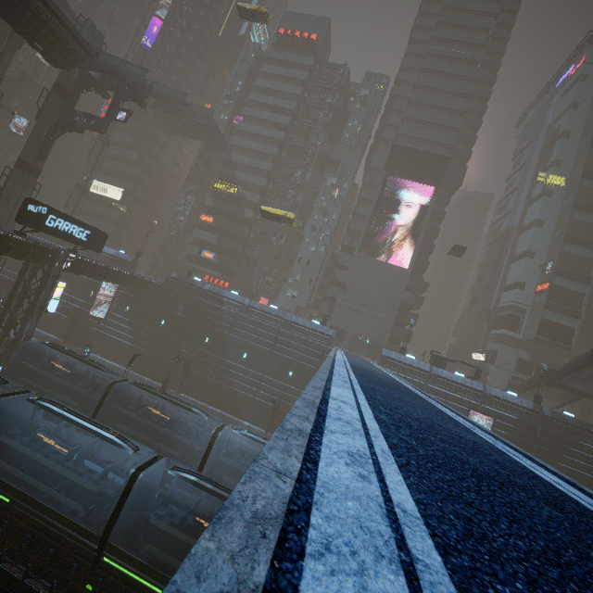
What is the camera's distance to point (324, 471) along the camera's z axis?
2.14 metres

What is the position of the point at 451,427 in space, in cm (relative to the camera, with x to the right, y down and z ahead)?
(330, 279, 630)

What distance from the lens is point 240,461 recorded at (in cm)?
1988

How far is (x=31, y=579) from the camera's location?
11.2m

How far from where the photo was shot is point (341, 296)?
4756 centimetres

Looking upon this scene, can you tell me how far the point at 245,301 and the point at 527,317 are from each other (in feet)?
158

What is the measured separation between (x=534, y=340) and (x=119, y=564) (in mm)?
58921

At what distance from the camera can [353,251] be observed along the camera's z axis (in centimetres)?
5191

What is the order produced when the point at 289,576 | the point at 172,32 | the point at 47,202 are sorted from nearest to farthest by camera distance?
the point at 289,576
the point at 172,32
the point at 47,202

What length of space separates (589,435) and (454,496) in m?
43.1

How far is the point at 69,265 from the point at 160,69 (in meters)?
49.9

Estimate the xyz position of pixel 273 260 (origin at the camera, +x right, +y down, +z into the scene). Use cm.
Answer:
(-407, -640, 5316)

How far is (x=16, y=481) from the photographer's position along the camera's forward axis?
561 inches

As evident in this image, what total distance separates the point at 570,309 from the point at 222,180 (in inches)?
2426

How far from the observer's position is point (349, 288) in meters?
47.6

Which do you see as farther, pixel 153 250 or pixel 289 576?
pixel 153 250

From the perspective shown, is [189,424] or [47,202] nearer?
[189,424]

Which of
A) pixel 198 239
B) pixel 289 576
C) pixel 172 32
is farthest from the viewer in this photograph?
pixel 172 32

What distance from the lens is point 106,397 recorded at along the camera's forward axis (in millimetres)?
20406

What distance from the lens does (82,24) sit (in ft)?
104

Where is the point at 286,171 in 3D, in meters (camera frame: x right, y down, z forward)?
(-1.77, -22.66, 53.91)

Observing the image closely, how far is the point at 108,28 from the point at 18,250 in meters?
77.1

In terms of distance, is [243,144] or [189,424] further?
[243,144]
